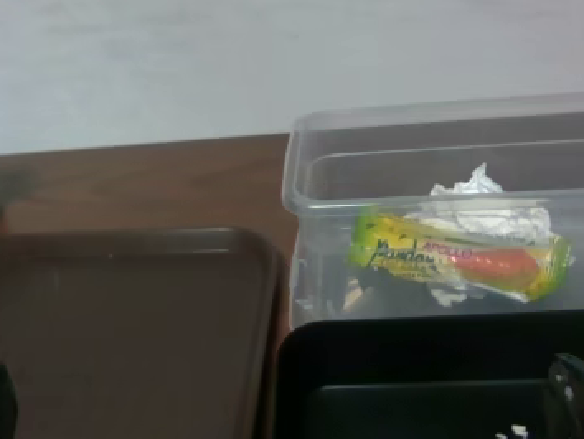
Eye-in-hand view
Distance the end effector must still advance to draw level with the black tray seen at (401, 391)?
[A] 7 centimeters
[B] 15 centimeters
B
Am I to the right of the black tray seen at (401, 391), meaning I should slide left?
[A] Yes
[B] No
B
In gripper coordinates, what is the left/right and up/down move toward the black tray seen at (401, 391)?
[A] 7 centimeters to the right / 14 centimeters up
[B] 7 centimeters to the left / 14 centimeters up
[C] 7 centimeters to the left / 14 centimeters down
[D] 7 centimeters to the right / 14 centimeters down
D
